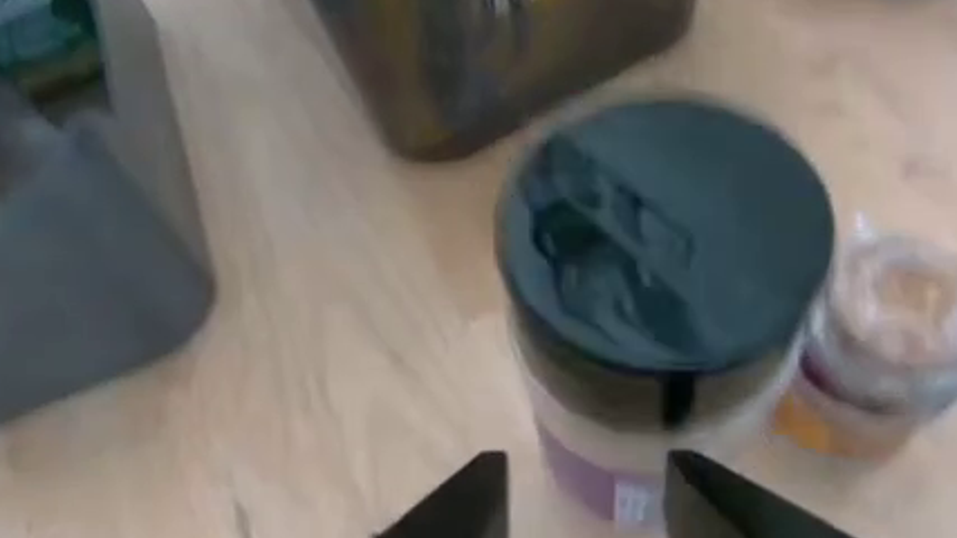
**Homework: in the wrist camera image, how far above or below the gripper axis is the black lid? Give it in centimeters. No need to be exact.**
4 centimetres up

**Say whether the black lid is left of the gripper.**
no

